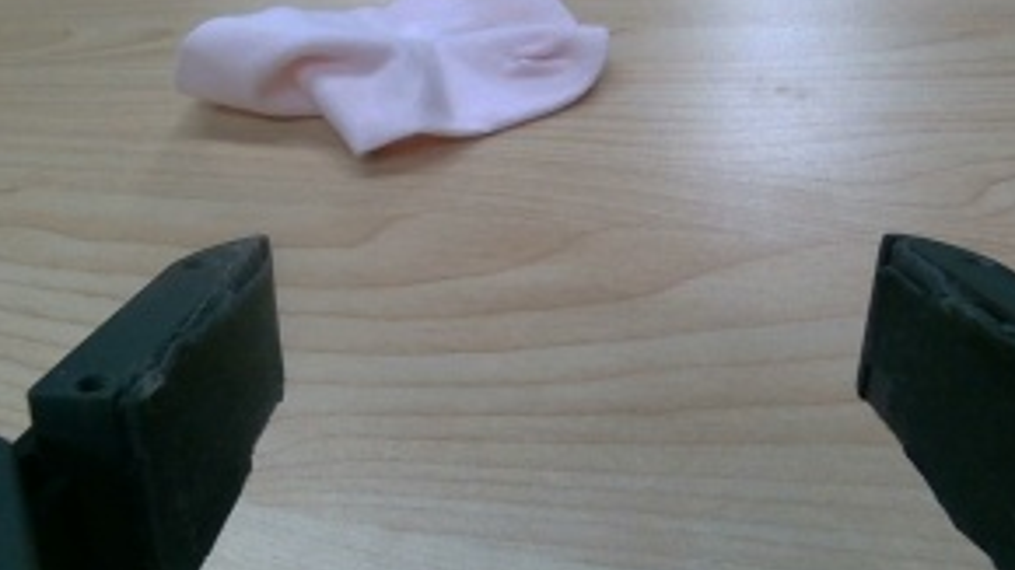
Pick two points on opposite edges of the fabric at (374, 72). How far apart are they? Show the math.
Actual span ≈ 13.2 cm
Endpoints: (192, 96), (605, 43)
Span in the image = √((605 − 192)² + (96 − 43)²) = 416 px
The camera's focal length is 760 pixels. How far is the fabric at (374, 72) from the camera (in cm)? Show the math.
Distance = focal length × actual span / span in the image = 760 × 13.2 / 416 = 24.1 cm
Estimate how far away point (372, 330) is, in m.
0.183
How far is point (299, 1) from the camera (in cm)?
31.1
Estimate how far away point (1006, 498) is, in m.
0.072
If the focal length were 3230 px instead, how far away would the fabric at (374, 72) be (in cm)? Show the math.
Distance = focal length × actual span / span in the image = 3230 × 13.2 / 416 = 102.5 cm
